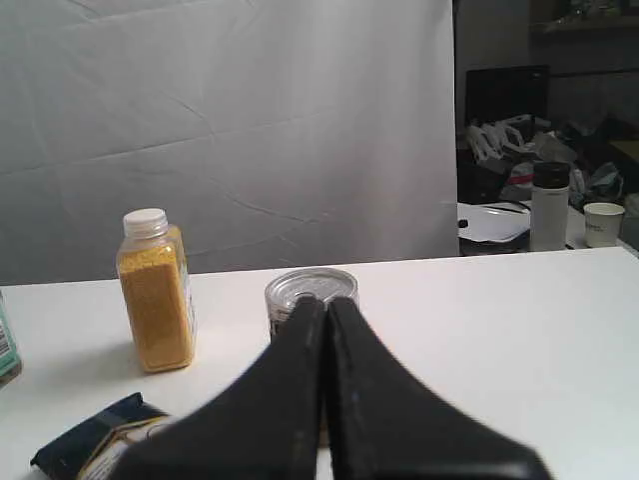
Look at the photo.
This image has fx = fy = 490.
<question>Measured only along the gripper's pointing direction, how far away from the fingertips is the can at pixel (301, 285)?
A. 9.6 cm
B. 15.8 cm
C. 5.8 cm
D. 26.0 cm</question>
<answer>D</answer>
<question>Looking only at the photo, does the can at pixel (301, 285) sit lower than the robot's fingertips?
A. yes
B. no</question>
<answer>B</answer>
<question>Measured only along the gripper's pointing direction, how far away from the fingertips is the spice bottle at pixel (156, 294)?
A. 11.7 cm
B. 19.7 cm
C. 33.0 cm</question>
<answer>C</answer>
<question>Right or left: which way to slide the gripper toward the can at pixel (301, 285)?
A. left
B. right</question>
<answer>A</answer>
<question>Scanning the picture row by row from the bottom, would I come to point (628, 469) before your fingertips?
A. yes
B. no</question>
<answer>A</answer>
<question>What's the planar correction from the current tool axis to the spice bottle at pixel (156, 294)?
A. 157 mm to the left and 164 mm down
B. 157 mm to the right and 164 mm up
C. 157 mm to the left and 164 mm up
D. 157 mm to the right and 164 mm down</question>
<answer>A</answer>
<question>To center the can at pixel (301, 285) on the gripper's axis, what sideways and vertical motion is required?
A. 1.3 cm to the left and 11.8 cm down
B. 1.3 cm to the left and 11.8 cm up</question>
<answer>A</answer>
